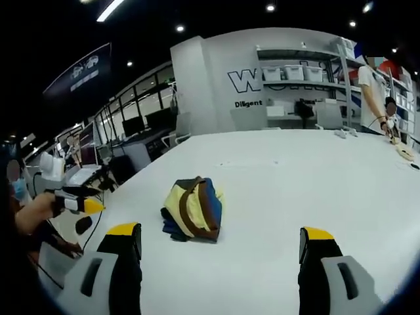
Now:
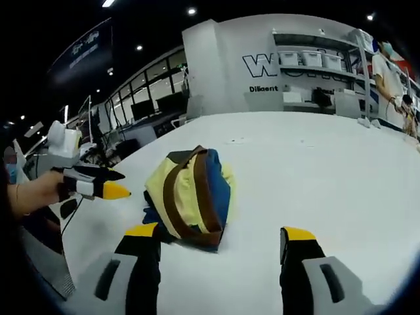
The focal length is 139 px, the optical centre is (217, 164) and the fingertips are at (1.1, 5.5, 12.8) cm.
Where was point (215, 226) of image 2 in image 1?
[214, 227]
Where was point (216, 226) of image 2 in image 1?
[215, 226]
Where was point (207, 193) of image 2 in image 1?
[208, 208]
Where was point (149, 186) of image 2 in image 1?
[168, 205]
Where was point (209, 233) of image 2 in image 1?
[210, 231]
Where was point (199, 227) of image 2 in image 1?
[205, 228]
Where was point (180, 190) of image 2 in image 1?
[190, 207]
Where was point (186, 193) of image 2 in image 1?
[194, 209]
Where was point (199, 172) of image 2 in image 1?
[202, 196]
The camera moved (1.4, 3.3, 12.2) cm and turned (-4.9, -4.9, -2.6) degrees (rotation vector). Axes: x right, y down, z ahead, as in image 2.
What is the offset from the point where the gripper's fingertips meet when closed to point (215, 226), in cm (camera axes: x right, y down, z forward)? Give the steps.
Match in image 1: (214, 227)
Lens distortion: too large to triangulate
Depth by eye ≈ 15.5 cm
Right of the camera ≈ -0.3 cm
Down from the camera ≈ 7.5 cm
From the fingertips = (right, down, depth) - fingertips = (-0.3, 7.5, 15.5) - (1.1, 5.5, 12.8) = (-1.4, 2.0, 2.7) cm
Would the fingertips close on that exact spot? no
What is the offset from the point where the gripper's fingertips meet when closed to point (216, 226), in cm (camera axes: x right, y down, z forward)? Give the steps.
Match in image 1: (215, 226)
Lens distortion: too large to triangulate
Depth by eye ≈ 15.5 cm
Right of the camera ≈ -0.1 cm
Down from the camera ≈ 7.4 cm
From the fingertips = (right, down, depth) - fingertips = (-0.1, 7.4, 15.5) - (1.1, 5.5, 12.8) = (-1.2, 1.9, 2.7) cm
Would the fingertips close on that exact spot? no
